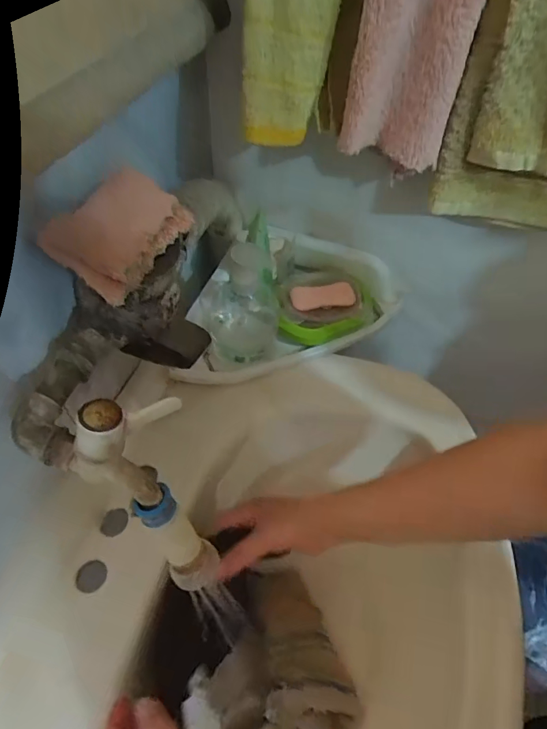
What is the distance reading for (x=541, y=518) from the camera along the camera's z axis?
34.7cm

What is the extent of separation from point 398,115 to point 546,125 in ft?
0.407

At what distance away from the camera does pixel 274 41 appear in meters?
0.367

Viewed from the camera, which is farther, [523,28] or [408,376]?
[408,376]

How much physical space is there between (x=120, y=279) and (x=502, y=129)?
34.7 centimetres

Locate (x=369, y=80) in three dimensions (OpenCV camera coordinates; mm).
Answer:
(80, -236, 373)

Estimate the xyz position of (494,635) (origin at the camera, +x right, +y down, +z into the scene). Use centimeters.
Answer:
(20.7, 25.5, 42.2)

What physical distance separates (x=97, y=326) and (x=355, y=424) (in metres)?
0.335

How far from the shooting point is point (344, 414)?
1.847 feet

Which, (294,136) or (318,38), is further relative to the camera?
(294,136)

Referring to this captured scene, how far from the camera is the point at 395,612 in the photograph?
0.465m

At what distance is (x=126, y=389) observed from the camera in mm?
527

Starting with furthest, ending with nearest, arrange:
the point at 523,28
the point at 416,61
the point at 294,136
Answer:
the point at 294,136 → the point at 416,61 → the point at 523,28

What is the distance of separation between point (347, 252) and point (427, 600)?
0.424 metres

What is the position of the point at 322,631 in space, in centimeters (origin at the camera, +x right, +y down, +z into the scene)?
(5.3, 28.8, 48.4)

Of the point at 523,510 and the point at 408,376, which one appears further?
the point at 408,376

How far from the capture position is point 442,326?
65.0cm

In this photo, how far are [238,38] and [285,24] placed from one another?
0.046 m

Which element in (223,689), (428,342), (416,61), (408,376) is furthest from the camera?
(428,342)

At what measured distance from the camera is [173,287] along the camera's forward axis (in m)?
0.395

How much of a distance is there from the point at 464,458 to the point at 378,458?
0.213m

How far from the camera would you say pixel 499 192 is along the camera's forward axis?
0.453 m

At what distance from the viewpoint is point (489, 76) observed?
14.44 inches
